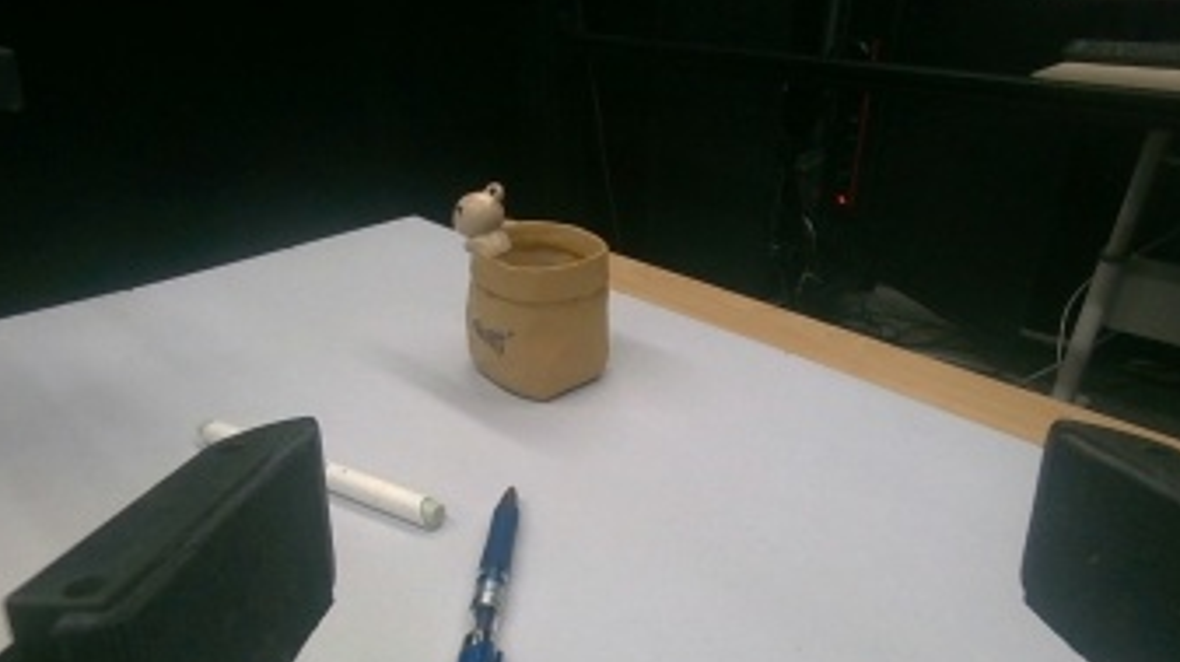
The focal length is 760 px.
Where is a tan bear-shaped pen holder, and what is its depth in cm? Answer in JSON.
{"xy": [537, 285], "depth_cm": 38.6}
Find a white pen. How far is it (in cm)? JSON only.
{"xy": [351, 485], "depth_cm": 33.9}
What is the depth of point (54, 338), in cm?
48.6
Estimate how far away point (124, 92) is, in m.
0.844
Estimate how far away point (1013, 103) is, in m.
0.951
